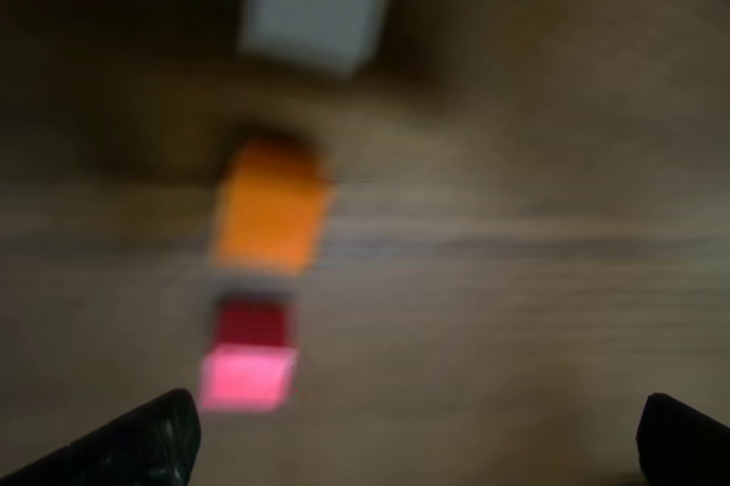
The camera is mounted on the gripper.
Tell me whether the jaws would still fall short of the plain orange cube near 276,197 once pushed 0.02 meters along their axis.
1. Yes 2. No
1

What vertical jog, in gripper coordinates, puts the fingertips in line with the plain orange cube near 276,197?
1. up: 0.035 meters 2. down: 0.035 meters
1

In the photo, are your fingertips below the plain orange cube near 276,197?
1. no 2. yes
2

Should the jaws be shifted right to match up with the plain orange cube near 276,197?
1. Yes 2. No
2

